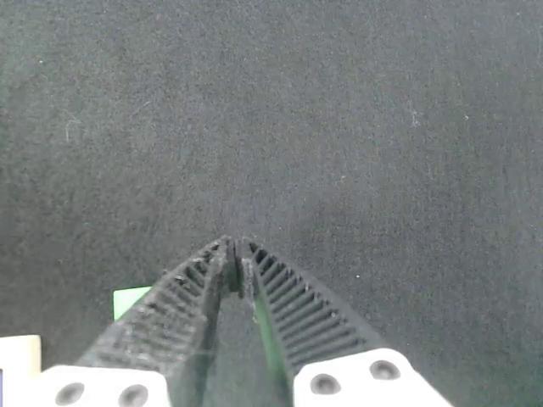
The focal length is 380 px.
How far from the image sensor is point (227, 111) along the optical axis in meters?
0.184

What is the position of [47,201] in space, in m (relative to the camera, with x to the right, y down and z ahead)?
(-0.096, 0.001, 0.169)

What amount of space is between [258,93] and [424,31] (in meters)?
0.094

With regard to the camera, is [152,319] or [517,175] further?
[517,175]

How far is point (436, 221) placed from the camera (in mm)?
185

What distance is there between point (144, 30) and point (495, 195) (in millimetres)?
188

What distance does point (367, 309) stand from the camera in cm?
17.5

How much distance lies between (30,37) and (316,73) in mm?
137

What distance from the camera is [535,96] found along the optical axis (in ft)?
0.658

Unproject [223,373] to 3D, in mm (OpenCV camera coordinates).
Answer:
(-18, 75, 164)

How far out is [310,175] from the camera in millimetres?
182

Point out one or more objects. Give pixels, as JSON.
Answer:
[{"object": "green square", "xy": [127, 298]}]

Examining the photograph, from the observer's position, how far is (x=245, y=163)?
180 mm

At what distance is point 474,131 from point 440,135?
0.018 meters

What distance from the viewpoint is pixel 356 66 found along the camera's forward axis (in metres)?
0.194

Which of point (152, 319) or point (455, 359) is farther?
point (455, 359)

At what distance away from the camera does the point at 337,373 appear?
7.6 centimetres
